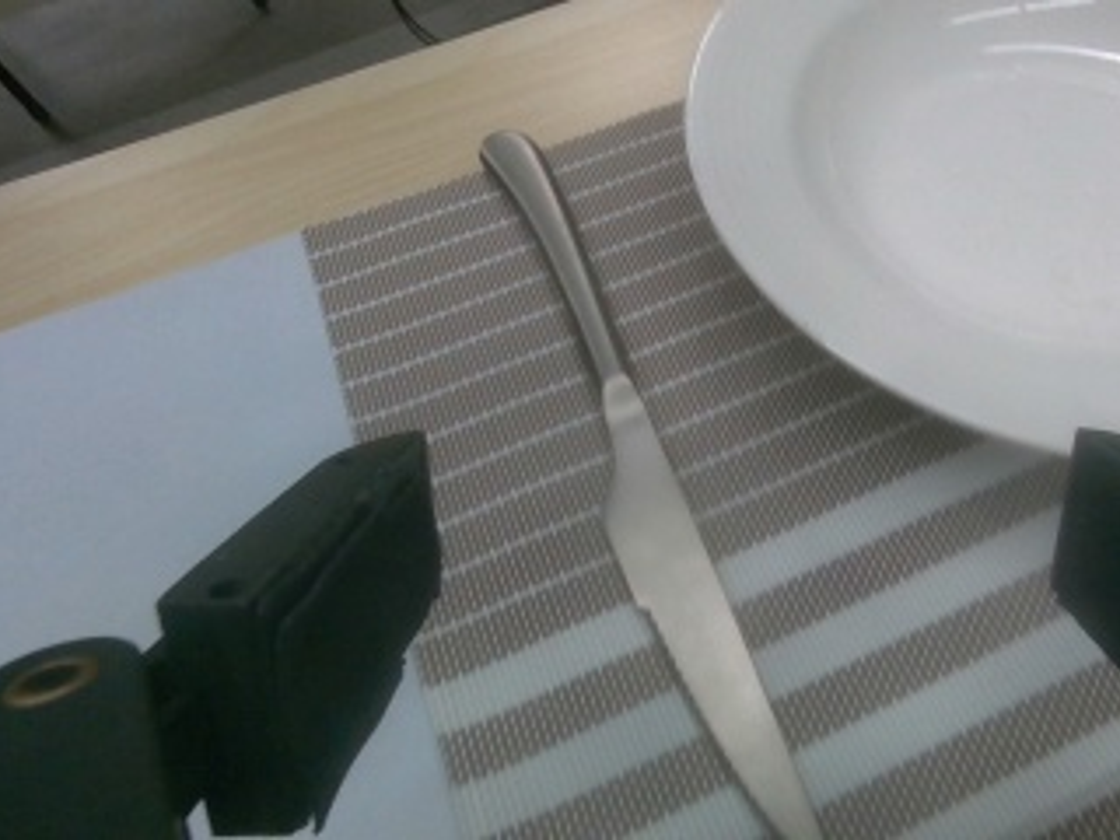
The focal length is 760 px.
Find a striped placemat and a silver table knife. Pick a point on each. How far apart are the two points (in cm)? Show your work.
Striped placemat: pixel (509, 435), depth ≈ 20.2 cm
Silver table knife: pixel (666, 540), depth ≈ 18.5 cm
Gap across the image ≈ 4.9 cm
Depth gap = 20.2 − 18.5 = 1.7 cm
Total distance = √(gap across the image² + depth gap²) = √(4.9² + 1.7²) = 5.2 cm
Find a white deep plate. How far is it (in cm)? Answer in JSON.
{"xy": [1069, 194], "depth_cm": 22.1}
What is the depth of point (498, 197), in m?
0.241
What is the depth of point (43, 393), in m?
0.216
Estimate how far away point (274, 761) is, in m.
0.063
